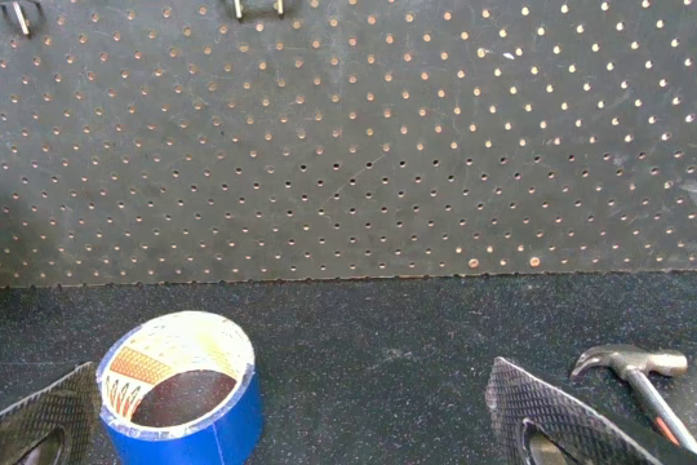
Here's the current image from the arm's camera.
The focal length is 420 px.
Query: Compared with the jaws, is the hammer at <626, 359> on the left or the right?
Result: Right.
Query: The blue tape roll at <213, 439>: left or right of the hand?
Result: It's left for the blue tape roll at <213, 439>.
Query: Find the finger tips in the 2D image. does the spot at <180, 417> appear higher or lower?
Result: The spot at <180, 417> is lower in the 2D image.
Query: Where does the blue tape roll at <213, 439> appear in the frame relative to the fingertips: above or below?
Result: In the frame, the blue tape roll at <213, 439> is below the fingertips.
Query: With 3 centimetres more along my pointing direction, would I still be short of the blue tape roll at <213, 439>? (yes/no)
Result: Yes
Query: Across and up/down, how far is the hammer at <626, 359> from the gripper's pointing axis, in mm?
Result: You'd move 207 millimetres right and 119 millimetres down.
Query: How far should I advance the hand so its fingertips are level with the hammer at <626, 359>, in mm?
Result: 126 millimetres forward.
